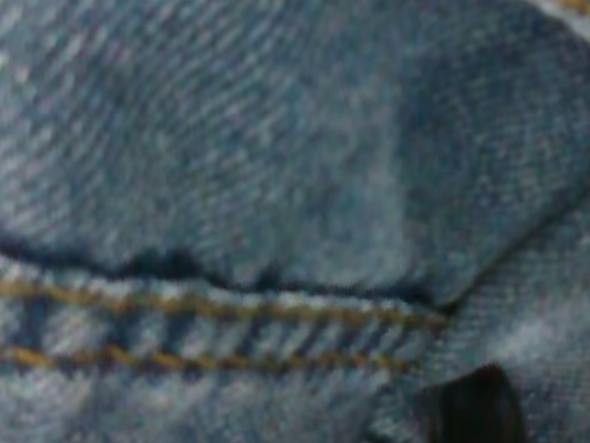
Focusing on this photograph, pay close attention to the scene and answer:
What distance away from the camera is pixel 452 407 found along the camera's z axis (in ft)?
0.365

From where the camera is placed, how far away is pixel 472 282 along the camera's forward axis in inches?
3.99

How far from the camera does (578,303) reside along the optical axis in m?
0.100

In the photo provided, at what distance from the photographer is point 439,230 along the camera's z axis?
9.7 cm

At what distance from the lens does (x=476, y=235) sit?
0.098 metres

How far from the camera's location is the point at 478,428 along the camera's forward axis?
0.107 m

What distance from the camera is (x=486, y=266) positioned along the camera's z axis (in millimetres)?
101

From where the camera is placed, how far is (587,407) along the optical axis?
11.0 centimetres

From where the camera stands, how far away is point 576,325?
10.3cm

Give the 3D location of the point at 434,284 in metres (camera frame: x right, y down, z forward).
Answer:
(0.013, 0.006, 0.099)
